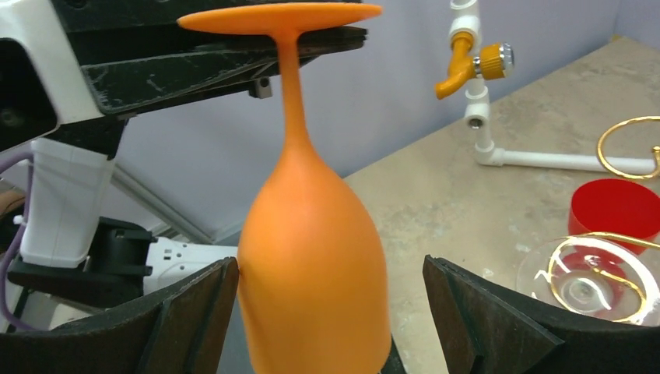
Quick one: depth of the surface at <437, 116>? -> 30 in
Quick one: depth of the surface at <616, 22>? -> 28 in
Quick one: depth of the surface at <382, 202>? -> 28 in
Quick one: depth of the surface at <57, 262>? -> 14 in
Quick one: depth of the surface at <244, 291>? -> 6 in
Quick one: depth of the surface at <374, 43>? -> 24 in
